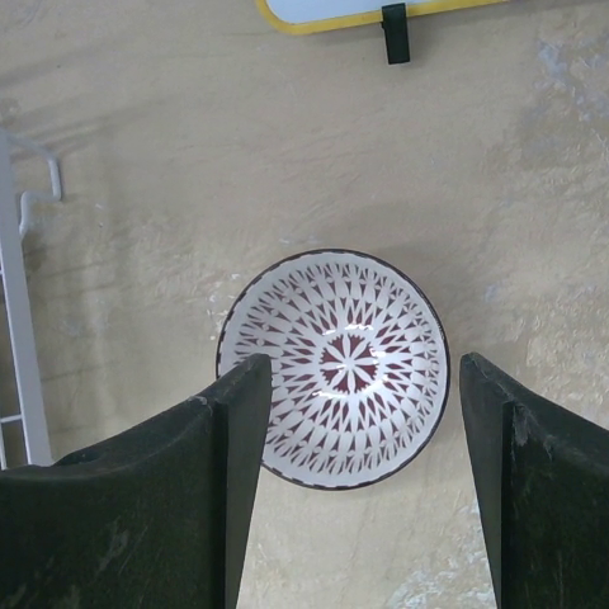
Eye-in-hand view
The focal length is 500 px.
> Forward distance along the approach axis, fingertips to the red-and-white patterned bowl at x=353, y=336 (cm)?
8.6 centimeters
